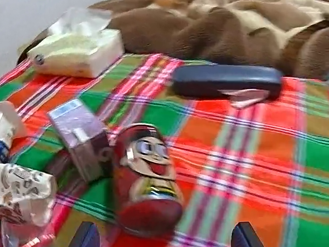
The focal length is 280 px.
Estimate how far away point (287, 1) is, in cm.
65.8
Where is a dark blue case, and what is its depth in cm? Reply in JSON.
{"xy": [226, 80], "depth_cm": 33.6}
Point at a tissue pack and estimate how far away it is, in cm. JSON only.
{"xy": [79, 50], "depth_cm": 39.9}
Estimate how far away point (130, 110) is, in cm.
34.3
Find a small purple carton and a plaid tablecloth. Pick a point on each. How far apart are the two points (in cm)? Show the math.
Small purple carton: at (83, 144), depth ≈ 23.1 cm
Plaid tablecloth: at (260, 176), depth ≈ 25.3 cm
Gap across the image ≈ 16.3 cm
Depth gap = 25.3 - 23.1 = 2.2 cm
Straight-line distance = √(gap across the image² + depth gap²) = √(16.3² + 2.2²) = 16.4 cm
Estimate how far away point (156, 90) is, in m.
0.37
